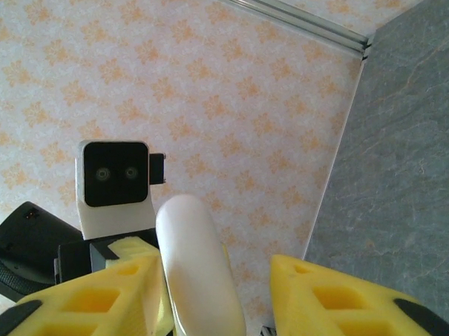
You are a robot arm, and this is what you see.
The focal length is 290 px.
Which horizontal and vertical shift centers the end effector on the case at (x=193, y=258)? Use a full sentence. The lateral and vertical move bringing the gripper in line with the case at (x=193, y=258) is 0.7 centimetres to the left and 0.4 centimetres up.
Please report the distance between the lens and the case at (x=193, y=258). Use a full sentence. The distance between the lens and the case at (x=193, y=258) is 9.2 centimetres.
